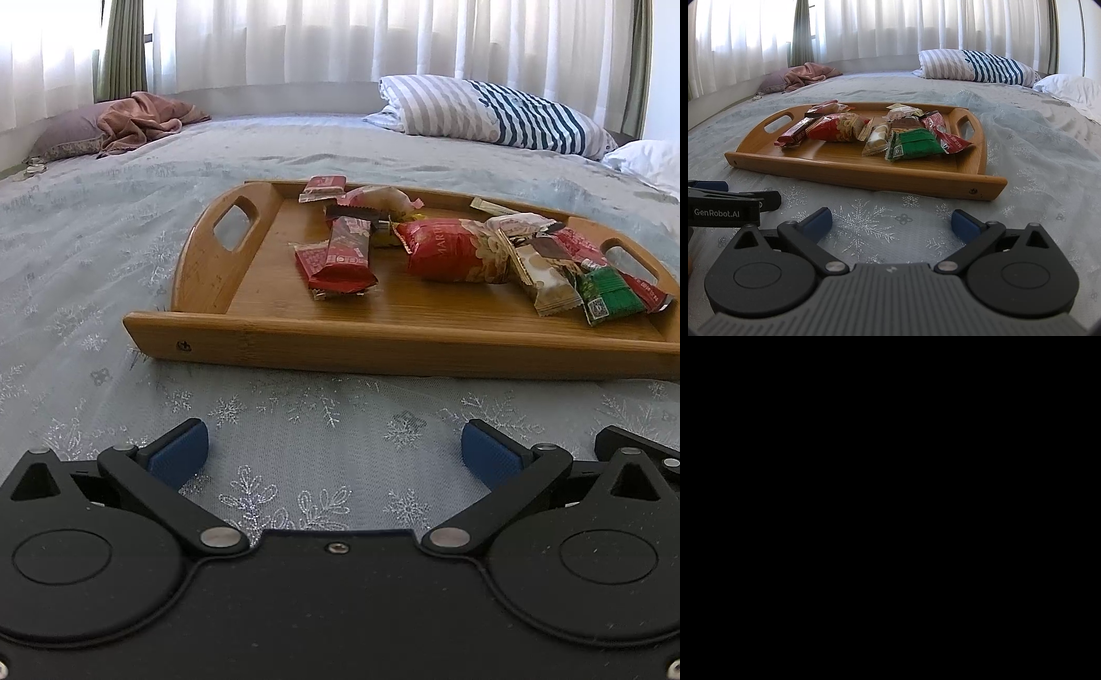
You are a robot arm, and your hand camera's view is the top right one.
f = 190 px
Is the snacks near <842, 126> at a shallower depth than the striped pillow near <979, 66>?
Yes.

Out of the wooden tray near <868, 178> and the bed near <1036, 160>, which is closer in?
the wooden tray

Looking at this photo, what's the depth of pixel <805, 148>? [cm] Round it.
About 26 centimeters from the camera.

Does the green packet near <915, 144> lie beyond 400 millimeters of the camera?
No.

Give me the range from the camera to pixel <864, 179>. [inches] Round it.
Its depth is about 7 inches.

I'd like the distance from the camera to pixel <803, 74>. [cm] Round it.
Its depth is about 116 centimeters.

